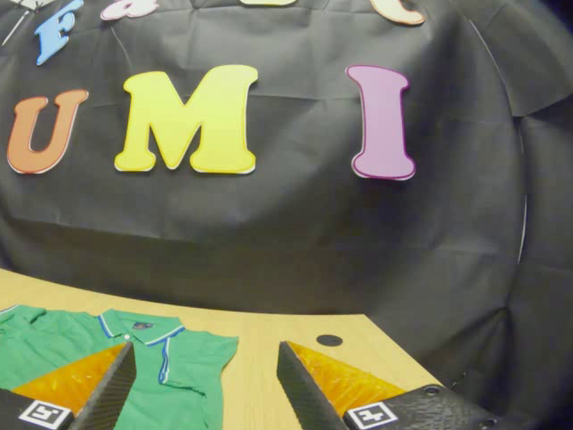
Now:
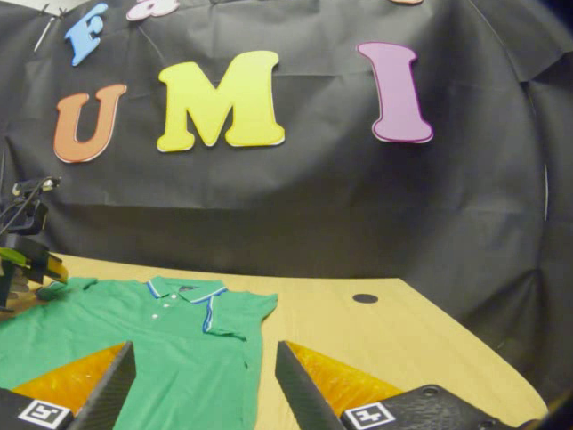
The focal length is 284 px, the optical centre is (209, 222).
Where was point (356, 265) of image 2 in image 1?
[321, 302]
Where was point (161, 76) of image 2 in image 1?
[126, 84]
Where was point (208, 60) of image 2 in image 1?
[180, 70]
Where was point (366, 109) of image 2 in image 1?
[347, 139]
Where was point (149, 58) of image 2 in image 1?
[117, 63]
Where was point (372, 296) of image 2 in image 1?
[336, 338]
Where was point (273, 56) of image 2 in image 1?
[252, 72]
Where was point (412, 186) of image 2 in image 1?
[386, 224]
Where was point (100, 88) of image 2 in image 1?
[60, 92]
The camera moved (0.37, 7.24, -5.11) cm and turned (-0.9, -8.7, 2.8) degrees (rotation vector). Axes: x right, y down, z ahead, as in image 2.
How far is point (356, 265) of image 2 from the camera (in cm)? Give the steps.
Match in image 1: (321, 302)
Lens distortion: too large to triangulate
Depth by eye ≈ 63.3 cm
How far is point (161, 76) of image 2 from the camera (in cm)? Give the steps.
Match in image 1: (126, 84)
Lens distortion: too large to triangulate
Depth by eye ≈ 75.9 cm
